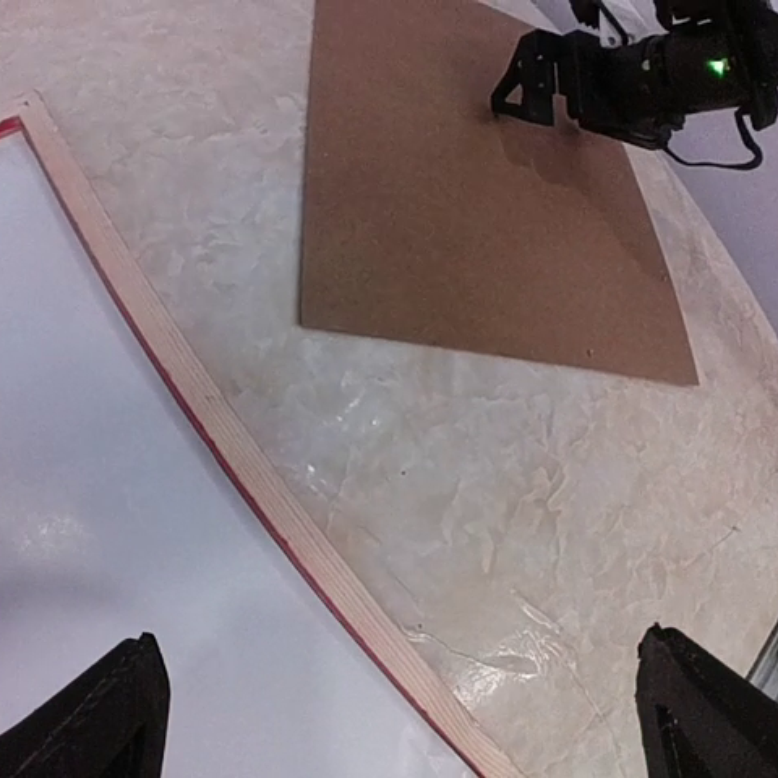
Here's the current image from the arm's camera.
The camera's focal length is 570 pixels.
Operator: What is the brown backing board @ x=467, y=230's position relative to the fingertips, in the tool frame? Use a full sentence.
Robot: The displacement from the fingertips to the brown backing board @ x=467, y=230 in the end-effector frame is 48 mm to the right, 23 mm up and 295 mm forward.
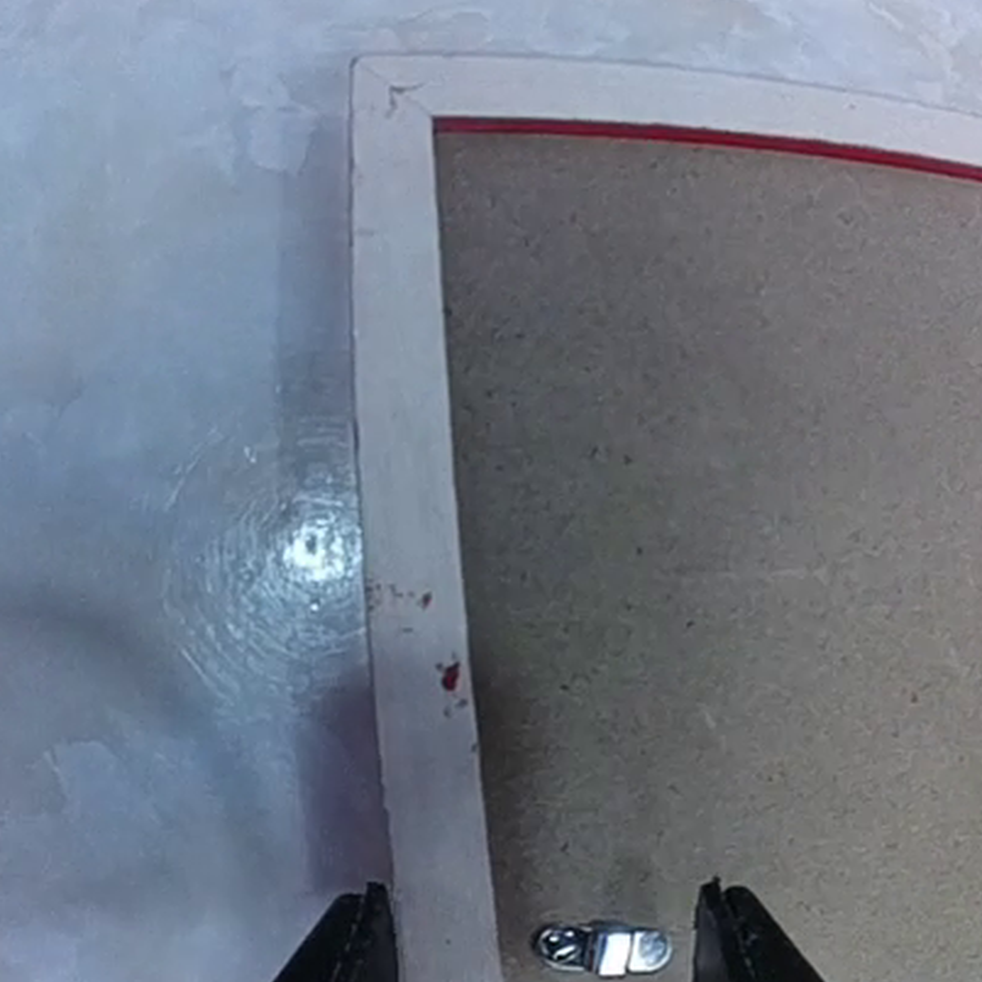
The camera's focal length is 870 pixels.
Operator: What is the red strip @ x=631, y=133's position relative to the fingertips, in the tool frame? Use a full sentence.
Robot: The displacement from the fingertips to the red strip @ x=631, y=133 in the end-effector frame is 19 mm to the right, 82 mm up and 114 mm forward.
